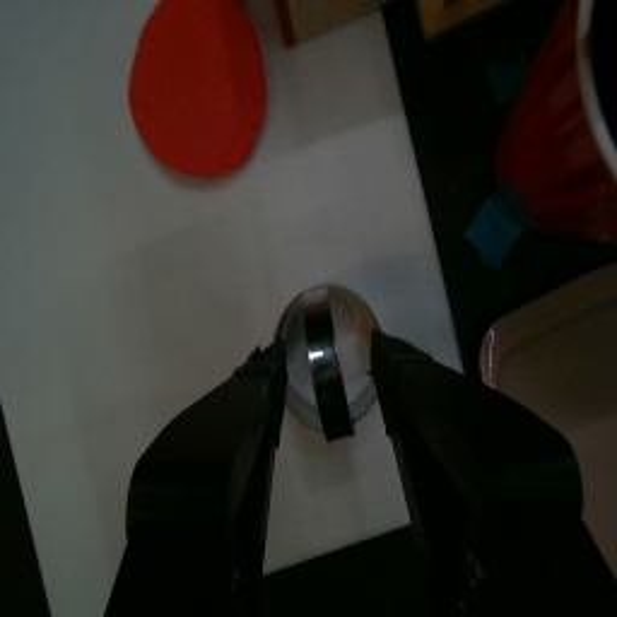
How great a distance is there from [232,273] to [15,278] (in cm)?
11.4

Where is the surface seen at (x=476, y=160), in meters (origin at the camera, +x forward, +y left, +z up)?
(0.172, -0.078, 0.051)

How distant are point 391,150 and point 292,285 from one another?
0.215 ft

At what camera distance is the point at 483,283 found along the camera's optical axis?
17.3cm

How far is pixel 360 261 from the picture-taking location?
0.18m

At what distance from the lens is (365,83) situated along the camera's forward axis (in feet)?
0.57

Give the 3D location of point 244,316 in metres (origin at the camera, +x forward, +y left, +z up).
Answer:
(0.182, 0.030, -0.003)

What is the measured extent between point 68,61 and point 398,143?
16.5 centimetres

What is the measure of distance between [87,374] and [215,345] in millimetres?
68

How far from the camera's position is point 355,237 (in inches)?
6.94

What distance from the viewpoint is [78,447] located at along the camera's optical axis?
7.57 inches

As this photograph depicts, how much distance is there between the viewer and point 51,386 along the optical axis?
0.630ft

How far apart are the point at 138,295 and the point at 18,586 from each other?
128mm

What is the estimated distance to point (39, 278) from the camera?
190 mm

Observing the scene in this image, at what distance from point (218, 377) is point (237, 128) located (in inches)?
3.50

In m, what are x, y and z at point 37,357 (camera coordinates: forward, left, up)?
(0.192, 0.138, -0.019)

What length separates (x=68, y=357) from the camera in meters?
0.19

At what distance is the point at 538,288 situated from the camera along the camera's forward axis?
0.17 m
